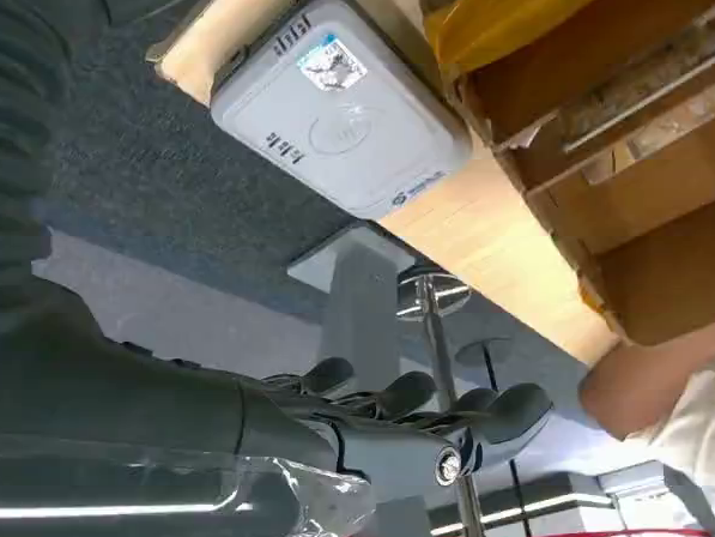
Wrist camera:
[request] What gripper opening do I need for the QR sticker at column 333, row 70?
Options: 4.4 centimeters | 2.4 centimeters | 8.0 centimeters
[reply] 2.4 centimeters
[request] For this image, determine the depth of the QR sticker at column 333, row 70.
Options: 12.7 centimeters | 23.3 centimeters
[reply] 23.3 centimeters
